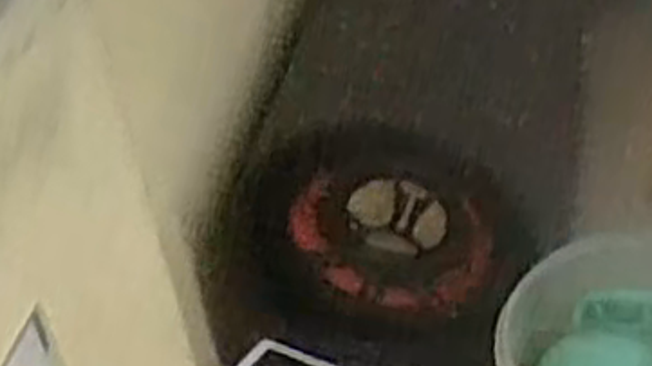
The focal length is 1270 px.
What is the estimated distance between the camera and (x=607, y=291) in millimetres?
763

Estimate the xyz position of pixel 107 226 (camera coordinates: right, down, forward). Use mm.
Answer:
(-87, 17, 504)

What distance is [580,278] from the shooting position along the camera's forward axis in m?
0.765

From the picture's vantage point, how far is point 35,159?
44.6 cm

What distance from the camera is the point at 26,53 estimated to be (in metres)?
0.424

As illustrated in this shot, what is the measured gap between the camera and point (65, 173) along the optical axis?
0.469 meters

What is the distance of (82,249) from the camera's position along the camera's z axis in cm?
48.2

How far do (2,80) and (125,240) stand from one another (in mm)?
124

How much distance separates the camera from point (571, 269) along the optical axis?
0.764 metres

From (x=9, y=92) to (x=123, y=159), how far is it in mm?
103

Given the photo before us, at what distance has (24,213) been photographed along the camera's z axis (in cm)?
44.3

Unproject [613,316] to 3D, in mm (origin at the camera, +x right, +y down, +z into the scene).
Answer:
(174, 81, 765)

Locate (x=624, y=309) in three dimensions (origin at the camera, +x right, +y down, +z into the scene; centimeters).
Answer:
(18.0, 7.6, 76.4)

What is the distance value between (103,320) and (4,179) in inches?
3.86

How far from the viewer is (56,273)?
46.4 cm
